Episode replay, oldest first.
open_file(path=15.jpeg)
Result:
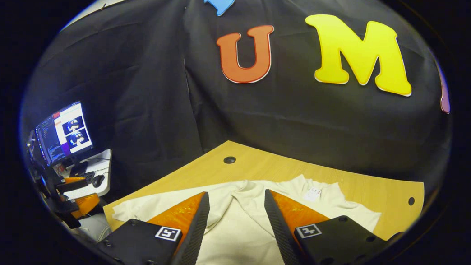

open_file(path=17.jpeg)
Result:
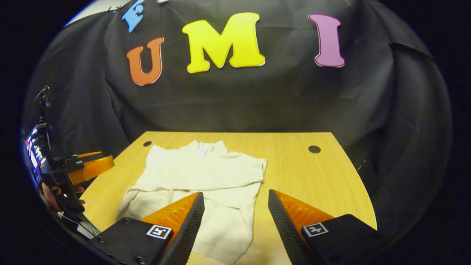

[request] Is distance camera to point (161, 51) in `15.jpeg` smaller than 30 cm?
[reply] No
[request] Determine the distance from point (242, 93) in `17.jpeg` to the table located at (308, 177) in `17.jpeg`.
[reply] It's about 48.9 cm.
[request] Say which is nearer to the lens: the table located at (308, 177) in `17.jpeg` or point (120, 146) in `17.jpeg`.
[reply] Looks like the table located at (308, 177) in `17.jpeg`.
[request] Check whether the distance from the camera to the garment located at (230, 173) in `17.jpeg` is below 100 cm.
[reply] Yes
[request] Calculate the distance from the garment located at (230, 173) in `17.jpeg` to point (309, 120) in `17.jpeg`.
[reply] Best guess: 48.0 cm.
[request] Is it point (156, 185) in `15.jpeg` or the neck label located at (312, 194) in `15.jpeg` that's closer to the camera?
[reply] the neck label located at (312, 194) in `15.jpeg`
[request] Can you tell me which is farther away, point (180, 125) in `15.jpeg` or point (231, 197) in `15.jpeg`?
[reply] Point (180, 125) in `15.jpeg` is more distant.
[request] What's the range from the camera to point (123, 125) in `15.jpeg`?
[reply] 76.6 cm.
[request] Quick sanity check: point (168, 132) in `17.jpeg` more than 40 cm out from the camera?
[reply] Yes
